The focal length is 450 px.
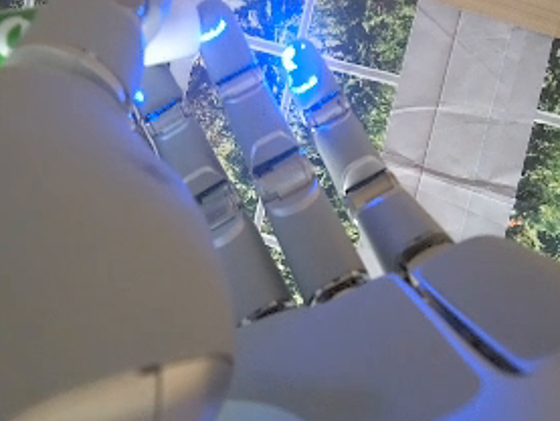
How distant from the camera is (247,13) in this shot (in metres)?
0.508

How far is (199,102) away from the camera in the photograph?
51.7cm

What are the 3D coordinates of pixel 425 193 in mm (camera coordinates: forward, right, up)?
(508, 159, 18)

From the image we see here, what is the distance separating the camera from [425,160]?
0.507 m

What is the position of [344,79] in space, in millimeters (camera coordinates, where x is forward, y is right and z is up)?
(507, 71, 135)

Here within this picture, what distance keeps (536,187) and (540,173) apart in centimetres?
1.5

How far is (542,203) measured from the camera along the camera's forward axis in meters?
0.503

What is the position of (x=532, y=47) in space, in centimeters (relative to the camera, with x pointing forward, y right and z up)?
(49.8, 27.1, 16.2)

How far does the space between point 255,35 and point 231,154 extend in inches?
5.02

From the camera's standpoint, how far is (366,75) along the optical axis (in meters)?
0.506

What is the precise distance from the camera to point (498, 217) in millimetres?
505

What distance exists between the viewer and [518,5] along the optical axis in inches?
17.64

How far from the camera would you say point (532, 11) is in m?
0.451

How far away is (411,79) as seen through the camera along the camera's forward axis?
1.652ft

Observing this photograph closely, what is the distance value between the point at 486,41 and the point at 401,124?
4.77 inches
